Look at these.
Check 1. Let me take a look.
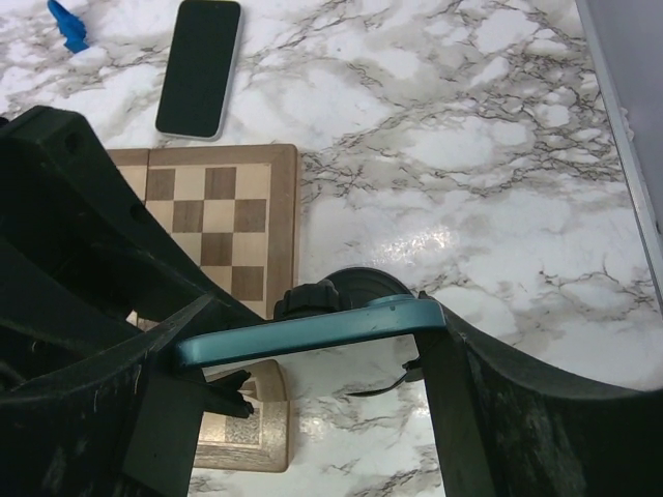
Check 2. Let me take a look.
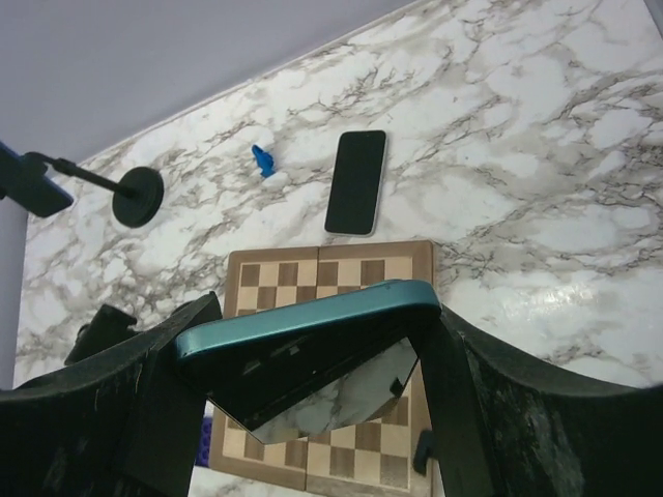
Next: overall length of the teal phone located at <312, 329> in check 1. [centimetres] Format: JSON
{"estimate_cm": 7.0}

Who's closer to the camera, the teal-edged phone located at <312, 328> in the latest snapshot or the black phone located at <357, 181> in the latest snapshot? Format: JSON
{"estimate": "teal-edged phone"}

